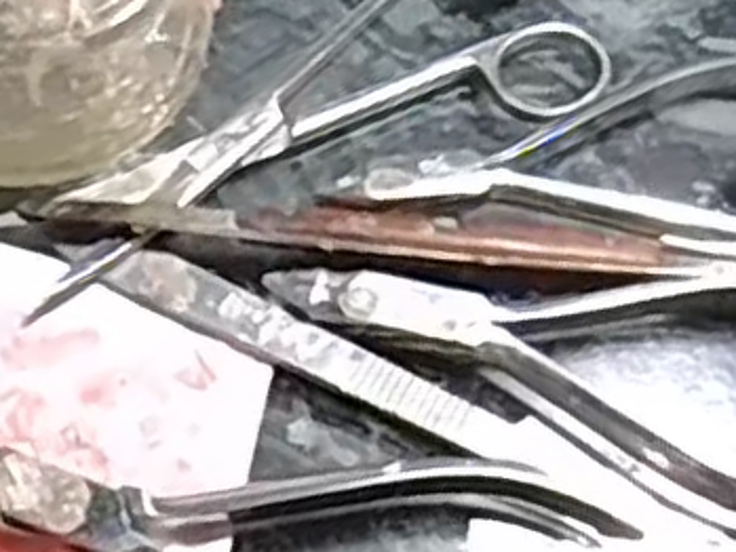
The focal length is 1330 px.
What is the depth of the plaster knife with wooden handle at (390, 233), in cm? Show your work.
Edges: (18, 216), (675, 253)
True size ≈ 13.1 cm
Apparent size = √((675 − 18)² + (253 − 216)²) = 658 px
Distance from the camera = focal length × true size ÷ apparent size = 1330 × 13.1 ÷ 658 = 26.5 cm
